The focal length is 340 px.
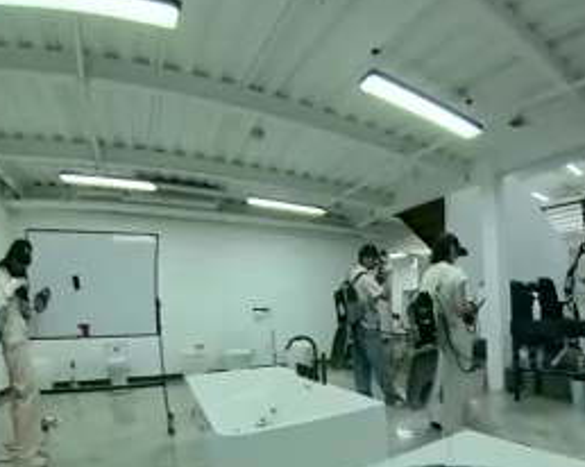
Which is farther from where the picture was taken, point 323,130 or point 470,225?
point 470,225

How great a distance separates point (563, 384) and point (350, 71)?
3989mm

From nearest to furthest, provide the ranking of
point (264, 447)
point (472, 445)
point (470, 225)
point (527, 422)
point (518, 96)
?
point (472, 445) < point (264, 447) < point (527, 422) < point (518, 96) < point (470, 225)

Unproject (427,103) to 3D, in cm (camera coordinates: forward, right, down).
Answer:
(253.2, 97.7, -106.6)

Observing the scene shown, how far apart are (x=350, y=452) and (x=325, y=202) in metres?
4.60

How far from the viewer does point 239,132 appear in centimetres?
420.0

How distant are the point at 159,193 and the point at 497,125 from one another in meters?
4.61

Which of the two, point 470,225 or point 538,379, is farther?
point 470,225

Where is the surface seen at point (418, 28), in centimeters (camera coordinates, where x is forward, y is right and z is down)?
(222.4, 76.1, -150.0)

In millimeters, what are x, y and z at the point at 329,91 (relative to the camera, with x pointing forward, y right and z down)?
(3226, 282, -1322)

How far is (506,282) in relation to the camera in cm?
350.8

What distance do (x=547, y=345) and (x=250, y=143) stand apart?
13.943ft

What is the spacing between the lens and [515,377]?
2.87 metres

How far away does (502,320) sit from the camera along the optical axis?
3369 millimetres

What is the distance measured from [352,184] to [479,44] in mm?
3402

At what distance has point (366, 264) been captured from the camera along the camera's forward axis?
3413 millimetres

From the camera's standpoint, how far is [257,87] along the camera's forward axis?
10.752 ft

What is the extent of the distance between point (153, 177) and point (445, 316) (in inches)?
180.37

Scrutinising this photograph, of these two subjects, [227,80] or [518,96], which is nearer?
[518,96]

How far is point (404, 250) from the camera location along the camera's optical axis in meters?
5.78

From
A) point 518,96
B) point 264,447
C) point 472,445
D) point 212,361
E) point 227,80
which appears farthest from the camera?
point 212,361

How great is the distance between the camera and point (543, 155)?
118.09 inches

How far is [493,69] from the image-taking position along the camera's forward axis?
2.39 m
